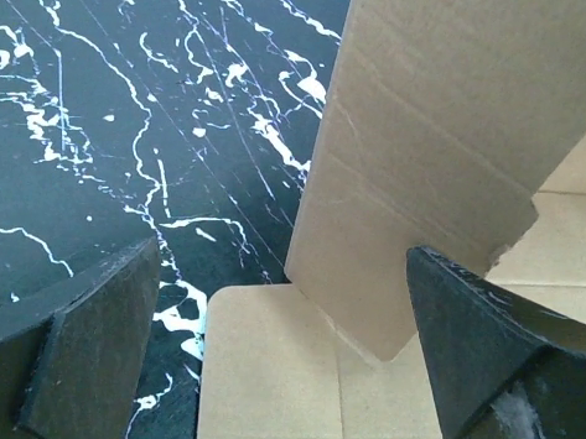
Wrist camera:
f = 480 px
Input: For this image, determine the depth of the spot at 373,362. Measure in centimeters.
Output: The estimated depth of the spot at 373,362 from the camera is 21.2 centimeters.
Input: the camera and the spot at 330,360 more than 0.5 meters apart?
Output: no
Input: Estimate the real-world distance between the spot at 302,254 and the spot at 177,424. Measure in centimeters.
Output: The direct distance between the spot at 302,254 and the spot at 177,424 works out to 8.2 centimeters.
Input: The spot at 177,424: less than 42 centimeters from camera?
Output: yes
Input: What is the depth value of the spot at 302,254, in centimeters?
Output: Along the camera's viewing axis, the spot at 302,254 is 20.5 centimeters out.
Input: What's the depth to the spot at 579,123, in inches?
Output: Relative to the camera, the spot at 579,123 sits at a depth of 3.7 inches.
